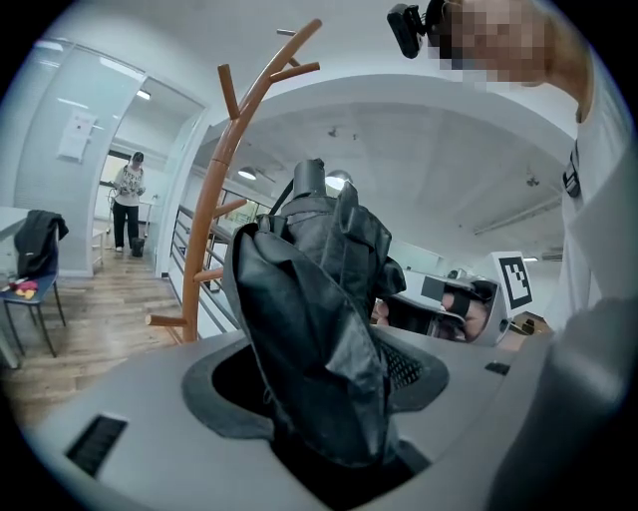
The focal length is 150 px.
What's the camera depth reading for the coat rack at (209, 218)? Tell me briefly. Approximately 22 centimetres.
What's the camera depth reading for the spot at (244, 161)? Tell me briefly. Approximately 409 centimetres.
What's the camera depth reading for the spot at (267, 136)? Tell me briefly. Approximately 323 centimetres.
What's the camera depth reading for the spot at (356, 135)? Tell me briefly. Approximately 259 centimetres.
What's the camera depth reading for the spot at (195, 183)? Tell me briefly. Approximately 373 centimetres.
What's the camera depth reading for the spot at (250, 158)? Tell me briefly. Approximately 408 centimetres.
